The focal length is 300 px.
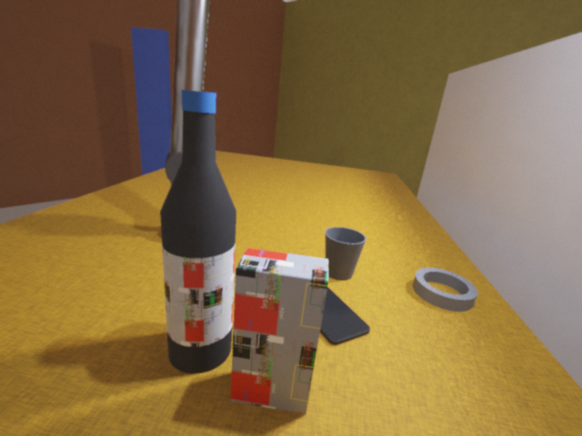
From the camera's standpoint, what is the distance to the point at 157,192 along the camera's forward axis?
941 mm

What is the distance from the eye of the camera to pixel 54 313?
1.350 ft

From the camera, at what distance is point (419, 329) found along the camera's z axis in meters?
0.458

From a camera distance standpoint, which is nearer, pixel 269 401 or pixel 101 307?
pixel 269 401

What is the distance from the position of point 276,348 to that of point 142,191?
81.3 centimetres

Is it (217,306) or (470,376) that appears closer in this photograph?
(217,306)

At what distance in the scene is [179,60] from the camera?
53.6 centimetres

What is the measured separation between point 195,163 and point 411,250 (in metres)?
0.596

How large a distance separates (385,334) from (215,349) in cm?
24.2

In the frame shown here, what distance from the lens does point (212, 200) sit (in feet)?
0.942

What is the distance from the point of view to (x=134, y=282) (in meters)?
0.494

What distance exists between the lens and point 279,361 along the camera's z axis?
0.292 metres

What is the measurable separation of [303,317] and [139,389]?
20.2 centimetres

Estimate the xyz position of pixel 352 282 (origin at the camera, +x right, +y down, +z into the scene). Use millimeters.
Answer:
(115, 120, 564)

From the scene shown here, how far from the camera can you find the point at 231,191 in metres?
1.029

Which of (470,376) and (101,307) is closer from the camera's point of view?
(470,376)

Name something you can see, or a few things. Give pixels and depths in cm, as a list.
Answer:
- box [276, 328]: 27.9 cm
- cup [343, 252]: 53.3 cm
- bottle [198, 246]: 28.9 cm

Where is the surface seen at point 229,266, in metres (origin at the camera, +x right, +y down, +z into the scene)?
(-0.066, 0.052, 0.323)
